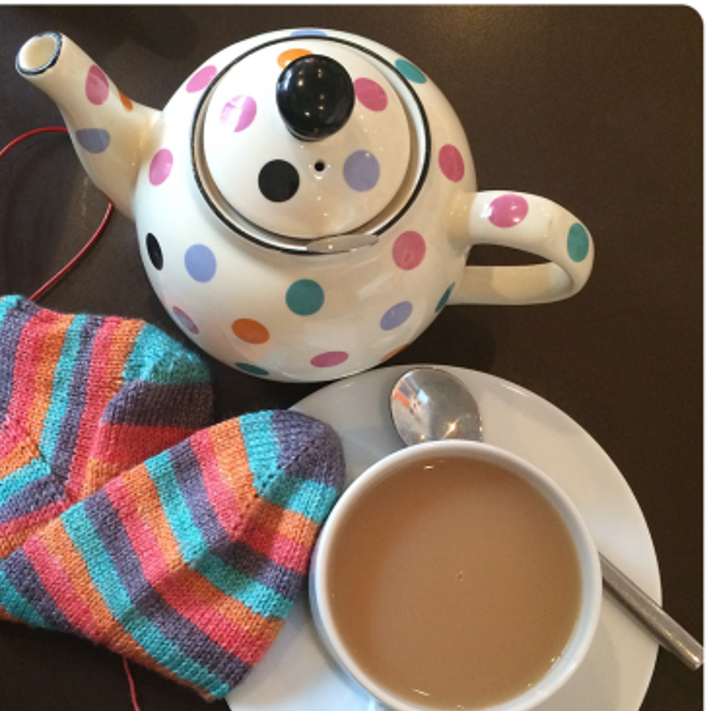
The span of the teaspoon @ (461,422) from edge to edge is 2.7 cm.
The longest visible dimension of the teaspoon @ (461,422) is 14.7 cm.
